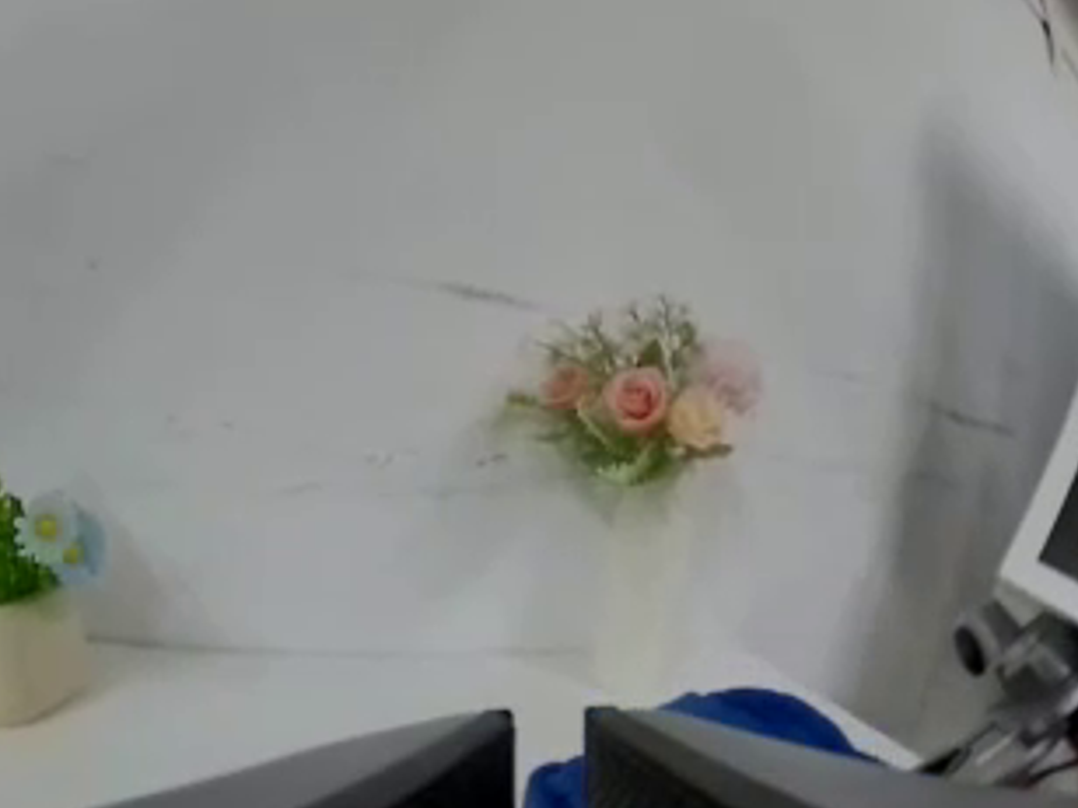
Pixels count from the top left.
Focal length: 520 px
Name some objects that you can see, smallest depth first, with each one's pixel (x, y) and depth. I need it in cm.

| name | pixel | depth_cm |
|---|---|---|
| potted plant | [635, 400] | 31.6 |
| pink flower bouquet | [635, 397] | 31.6 |
| white vase | [642, 627] | 40.4 |

